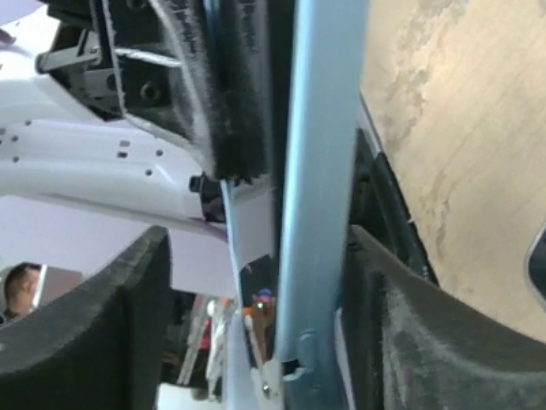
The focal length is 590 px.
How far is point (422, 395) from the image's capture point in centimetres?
7.4

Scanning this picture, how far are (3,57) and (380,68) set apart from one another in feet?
1.182

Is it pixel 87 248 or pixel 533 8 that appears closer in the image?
pixel 533 8

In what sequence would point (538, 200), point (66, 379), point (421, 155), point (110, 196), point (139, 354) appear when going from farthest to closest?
point (110, 196) > point (421, 155) > point (538, 200) > point (139, 354) > point (66, 379)

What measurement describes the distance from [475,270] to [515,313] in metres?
0.046

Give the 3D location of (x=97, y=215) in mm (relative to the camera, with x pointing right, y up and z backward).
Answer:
(-302, -18, -1015)

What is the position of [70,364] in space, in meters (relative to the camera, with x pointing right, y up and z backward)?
(-0.024, -0.019, -0.070)

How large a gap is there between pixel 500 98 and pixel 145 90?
0.247m

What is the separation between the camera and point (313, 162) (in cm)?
10.0

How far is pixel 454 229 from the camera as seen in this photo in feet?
1.267

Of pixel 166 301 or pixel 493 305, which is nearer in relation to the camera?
pixel 166 301

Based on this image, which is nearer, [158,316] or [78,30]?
[158,316]

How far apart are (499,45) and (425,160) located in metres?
0.103

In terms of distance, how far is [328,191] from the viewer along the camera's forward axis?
0.104m

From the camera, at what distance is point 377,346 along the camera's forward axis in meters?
0.101

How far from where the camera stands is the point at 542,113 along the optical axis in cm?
31.8

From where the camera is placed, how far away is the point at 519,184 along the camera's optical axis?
327mm

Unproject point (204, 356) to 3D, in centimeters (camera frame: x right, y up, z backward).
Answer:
(-19.6, -43.3, -171.7)

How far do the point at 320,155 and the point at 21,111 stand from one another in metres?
0.326

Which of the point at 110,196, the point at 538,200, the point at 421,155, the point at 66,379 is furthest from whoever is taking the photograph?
the point at 110,196

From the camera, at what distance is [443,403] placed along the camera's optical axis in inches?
2.62

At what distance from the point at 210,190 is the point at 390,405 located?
384 mm

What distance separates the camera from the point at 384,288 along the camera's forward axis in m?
0.102
